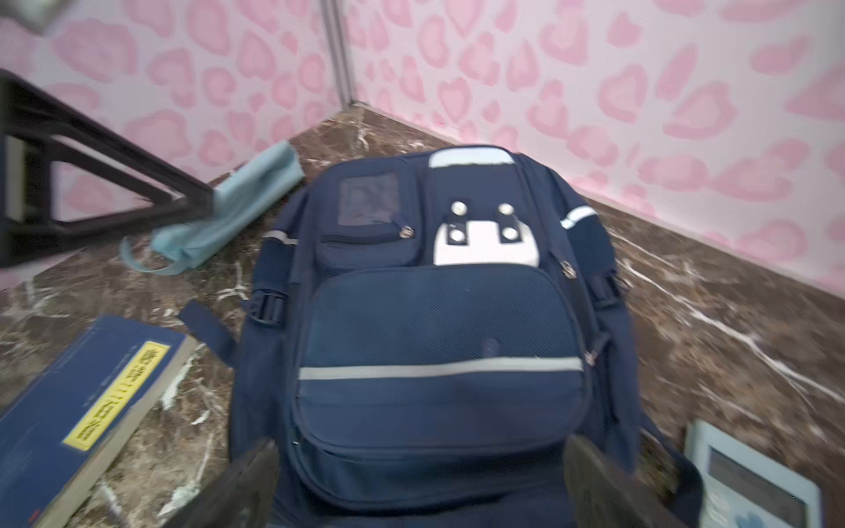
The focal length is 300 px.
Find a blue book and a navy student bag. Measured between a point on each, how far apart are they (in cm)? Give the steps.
Blue book: pixel (68, 424), depth ≈ 26.5 cm
Navy student bag: pixel (435, 347), depth ≈ 25.0 cm
Offset across the image ≈ 33.6 cm
Depth offset = 26.5 - 25.0 = 1.5 cm
Distance = √(offset across the image² + depth offset²) = √(33.6² + 1.5²) = 33.6 cm
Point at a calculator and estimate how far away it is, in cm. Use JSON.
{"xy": [758, 493], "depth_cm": 22.0}
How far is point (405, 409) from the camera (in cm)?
22.1
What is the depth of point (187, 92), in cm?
49.4
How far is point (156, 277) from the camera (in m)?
0.380
